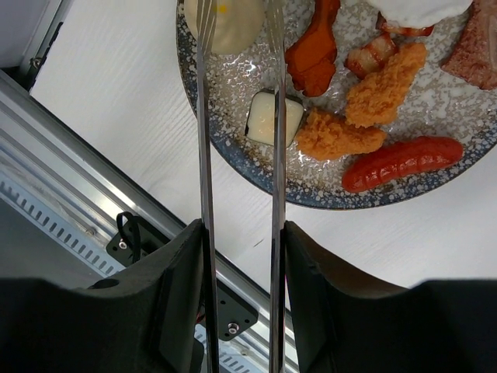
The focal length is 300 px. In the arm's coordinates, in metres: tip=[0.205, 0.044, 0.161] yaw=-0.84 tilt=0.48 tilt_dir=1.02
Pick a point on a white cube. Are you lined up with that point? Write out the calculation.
White cube: pixel (261, 120)
Spot straight below the gripper: (270, 148)
Error right in the image ≈ -0.007 m
Error up in the image ≈ 0.030 m
Image right, in the arm's axes = (cos(yaw), sin(yaw)) = (cos(-0.84), sin(-0.84)) = (0.667, -0.745)
Image up, in the arm's axes = (-sin(yaw), cos(yaw)) = (0.745, 0.667)
Move = error right × image right + error up × image up = -0.007 × (0.667, -0.745) + 0.030 × (0.745, 0.667) = (0.018, 0.025) m
Goal = tip + move = (0.205, 0.044) + (0.018, 0.025) = (0.223, 0.069) m
Length of the move = √(0.018² + 0.025²) = 0.031 m
Lined up (within 0.02 m)? 0.031 ≥ 0.02, so no
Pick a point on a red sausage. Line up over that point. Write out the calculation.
Red sausage: pixel (400, 162)
Spot straight below the gripper: (270, 148)
Error right in the image ≈ 0.105 m
Error up in the image ≈ 0.002 m
Image right, in the arm's axes = (cos(yaw), sin(yaw)) = (cos(-0.84), sin(-0.84)) = (0.667, -0.745)
Image up, in the arm's axes = (-sin(yaw), cos(yaw)) = (0.745, 0.667)
Move = error right × image right + error up × image up = 0.105 × (0.667, -0.745) + 0.002 × (0.745, 0.667) = (0.072, -0.077) m
Goal = tip + move = (0.205, 0.044) + (0.072, -0.077) = (0.277, -0.033) m
Length of the move = √(0.072² + (-0.077)²) = 0.105 m
Already lined up (within 0.02 m)? 0.105 ≥ 0.02, so no
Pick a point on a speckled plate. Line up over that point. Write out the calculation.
Speckled plate: pixel (232, 85)
Spot straight below the gripper: (270, 148)
Error right in the image ≈ -0.035 m
Error up in the image ≈ 0.054 m
Image right, in the arm's axes = (cos(yaw), sin(yaw)) = (cos(-0.84), sin(-0.84)) = (0.667, -0.745)
Image up, in the arm's axes = (-sin(yaw), cos(yaw)) = (0.745, 0.667)
Move = error right × image right + error up × image up = -0.035 × (0.667, -0.745) + 0.054 × (0.745, 0.667) = (0.017, 0.062) m
Goal = tip + move = (0.205, 0.044) + (0.017, 0.062) = (0.222, 0.106) m
Length of the move = √(0.017² + 0.062²) = 0.064 m
Already lined up (within 0.02 m)? 0.064 ≥ 0.02, so no
